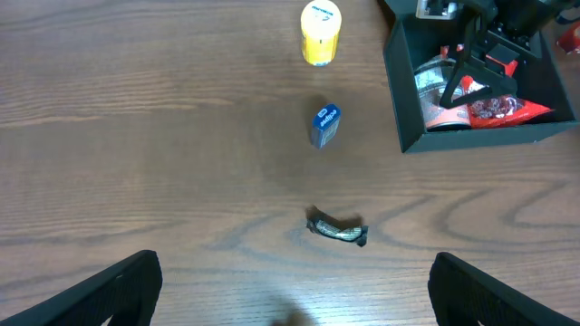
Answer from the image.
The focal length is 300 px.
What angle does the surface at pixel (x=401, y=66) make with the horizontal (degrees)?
approximately 87°

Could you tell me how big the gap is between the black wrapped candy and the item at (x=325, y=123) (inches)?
approximately 3.4in

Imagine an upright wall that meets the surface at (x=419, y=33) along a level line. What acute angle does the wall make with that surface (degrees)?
approximately 3°

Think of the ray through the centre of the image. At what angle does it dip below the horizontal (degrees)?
approximately 74°

